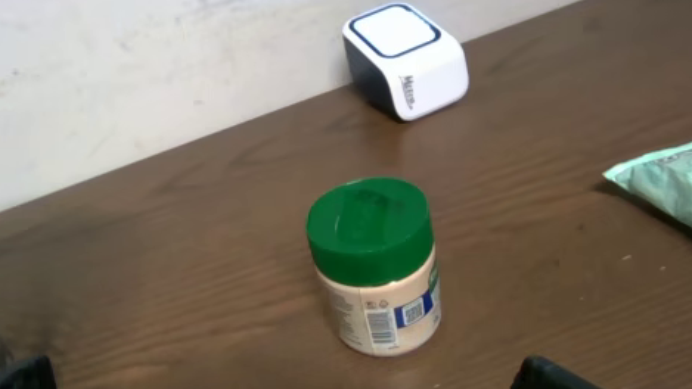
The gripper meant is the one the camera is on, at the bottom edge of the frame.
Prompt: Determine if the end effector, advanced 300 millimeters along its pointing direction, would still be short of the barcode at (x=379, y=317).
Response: no

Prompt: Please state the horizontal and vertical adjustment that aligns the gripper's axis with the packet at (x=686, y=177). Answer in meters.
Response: right: 0.240 meters, down: 0.032 meters

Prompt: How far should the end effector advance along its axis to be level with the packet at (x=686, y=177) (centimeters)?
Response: approximately 18.9 centimeters

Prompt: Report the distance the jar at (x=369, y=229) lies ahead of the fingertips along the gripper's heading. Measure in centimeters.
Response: approximately 14.6 centimeters

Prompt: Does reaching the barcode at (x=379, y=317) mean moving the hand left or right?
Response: right

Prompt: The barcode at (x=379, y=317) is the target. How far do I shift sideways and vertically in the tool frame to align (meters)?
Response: right: 0.054 meters, down: 0.091 meters

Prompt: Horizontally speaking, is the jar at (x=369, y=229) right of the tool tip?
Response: yes

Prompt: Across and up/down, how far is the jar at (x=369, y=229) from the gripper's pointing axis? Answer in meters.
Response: right: 0.047 meters, down: 0.043 meters

